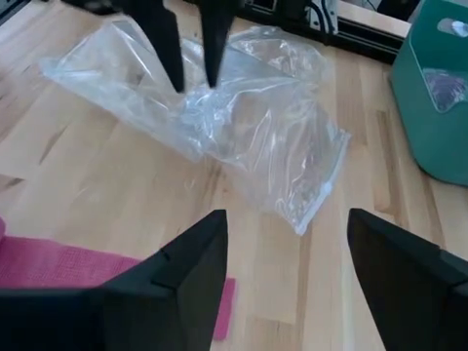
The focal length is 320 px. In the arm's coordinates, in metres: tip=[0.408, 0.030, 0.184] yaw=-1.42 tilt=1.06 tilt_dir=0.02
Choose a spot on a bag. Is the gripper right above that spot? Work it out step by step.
Bag: pixel (242, 128)
Going straight down, the gripper lands at: (218, 343)
Gap right in the image: about 0.008 m
Gap up in the image: about 0.238 m
Image right, in the arm's axes = (cos(yaw), sin(yaw)) = (cos(-1.42), sin(-1.42)) = (0.150, -0.989)
Image up, in the arm's axes = (-sin(yaw), cos(yaw)) = (0.989, 0.150)
Move = gap right * image right + gap up * image up = 0.008 * (0.150, -0.989) + 0.238 * (0.989, 0.150) = (0.237, 0.028) m
New position = tip + move = (0.408, 0.030) + (0.237, 0.028) = (0.645, 0.058) m
Length of the move = sqrt(0.237^2 + 0.028^2) = 0.239 m
Lined up (within 0.02 m)? 0.239 >= 0.02, so no
